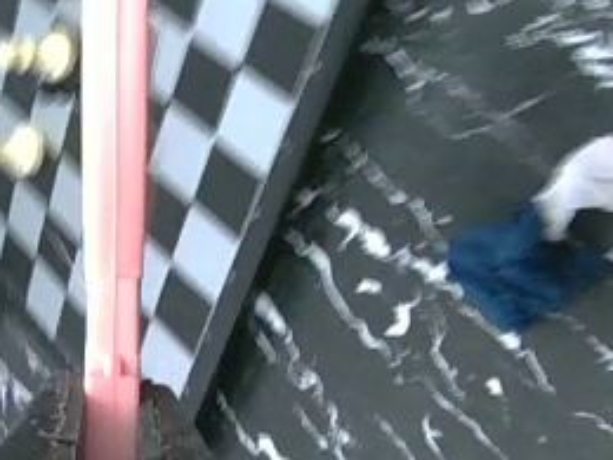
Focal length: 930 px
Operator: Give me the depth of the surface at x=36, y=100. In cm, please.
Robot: It's about 53.0 centimeters away.
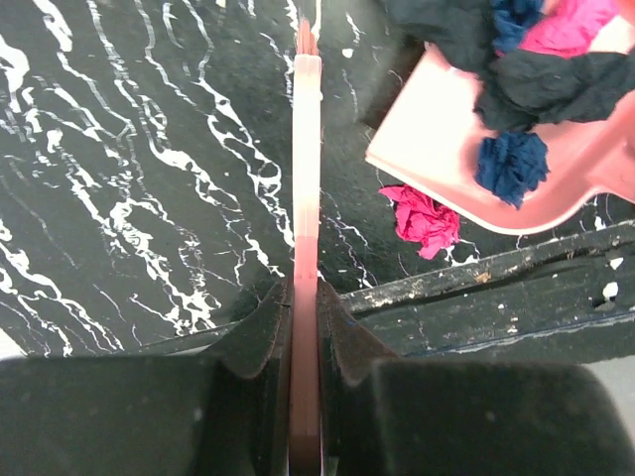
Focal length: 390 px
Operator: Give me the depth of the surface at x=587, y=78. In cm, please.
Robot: It's about 18.3 centimeters away.
